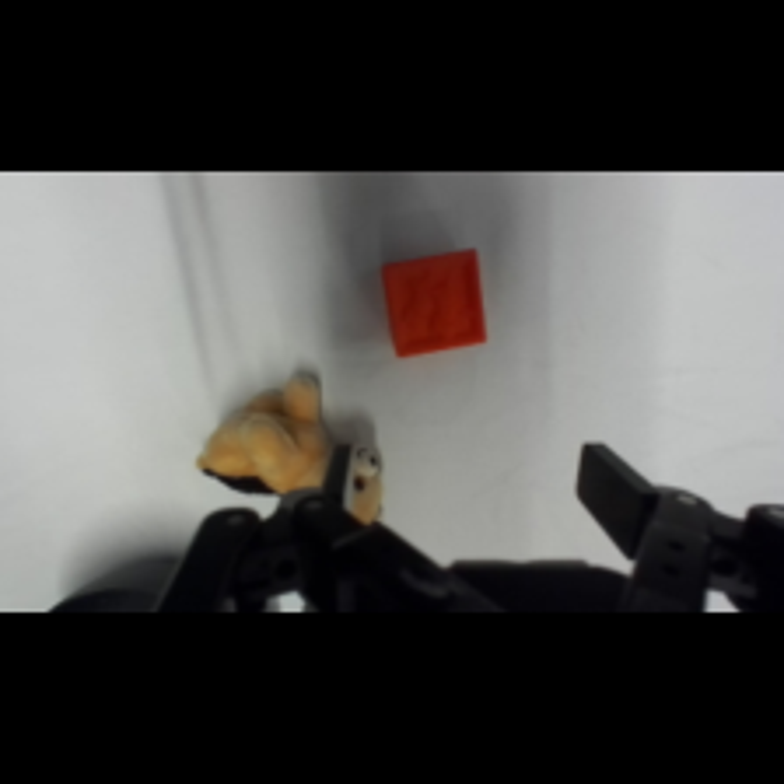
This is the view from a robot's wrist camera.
Suppose the figurine got nudged directly toward the red cube at <435, 302>. Would it move to the left or right in the image?
right
A list of the two items meant to run from right to left was accidentally written left to right. Which item heads that mistaken list, the red cube at <435, 302> or the figurine?
the figurine
To drag a selection box from the center of the red cube at <435, 302> to the center of the figurine in top-origin pixel coordinates, would the y displacement be negative or positive?
positive
Which of the red cube at <435, 302> or the figurine survives longer if the picture is cropped upward from its bottom?
the red cube
